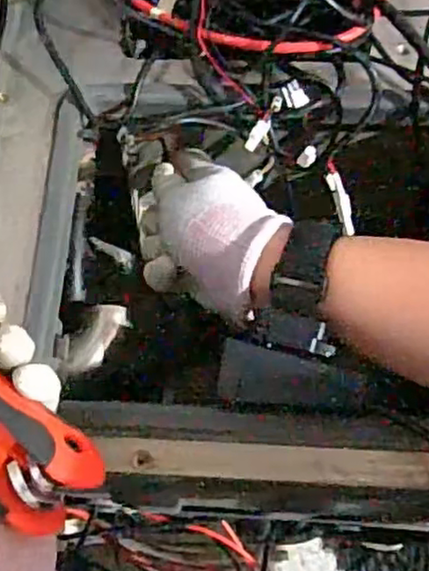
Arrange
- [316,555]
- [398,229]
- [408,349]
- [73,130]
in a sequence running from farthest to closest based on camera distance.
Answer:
[316,555] > [398,229] > [73,130] > [408,349]

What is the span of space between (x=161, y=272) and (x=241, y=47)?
0.453 feet

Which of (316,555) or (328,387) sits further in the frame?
(316,555)

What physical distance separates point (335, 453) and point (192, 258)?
0.125 meters

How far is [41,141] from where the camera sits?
0.399m

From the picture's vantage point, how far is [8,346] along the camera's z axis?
262 mm

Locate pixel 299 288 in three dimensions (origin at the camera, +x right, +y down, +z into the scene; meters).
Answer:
(0.041, 0.001, 0.337)

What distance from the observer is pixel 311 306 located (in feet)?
1.100

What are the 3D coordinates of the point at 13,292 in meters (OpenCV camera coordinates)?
(-0.111, 0.003, 0.369)

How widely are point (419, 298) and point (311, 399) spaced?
7.1 cm

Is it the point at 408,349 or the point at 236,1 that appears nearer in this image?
the point at 408,349

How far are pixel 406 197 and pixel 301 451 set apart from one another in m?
0.181

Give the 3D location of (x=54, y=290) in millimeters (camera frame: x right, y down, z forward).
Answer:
(-87, 2, 366)

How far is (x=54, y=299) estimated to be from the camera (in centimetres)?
36.6

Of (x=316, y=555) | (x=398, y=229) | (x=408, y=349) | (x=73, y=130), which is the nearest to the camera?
(x=408, y=349)

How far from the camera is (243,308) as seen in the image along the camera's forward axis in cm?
34.8

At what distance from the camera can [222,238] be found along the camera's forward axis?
1.158 ft

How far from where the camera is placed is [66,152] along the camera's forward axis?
0.385 metres

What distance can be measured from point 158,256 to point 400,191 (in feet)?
0.525

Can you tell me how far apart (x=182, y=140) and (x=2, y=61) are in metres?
0.128

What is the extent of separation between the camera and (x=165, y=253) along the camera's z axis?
1.292ft

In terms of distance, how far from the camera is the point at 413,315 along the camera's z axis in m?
0.322

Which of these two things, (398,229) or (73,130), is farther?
(398,229)
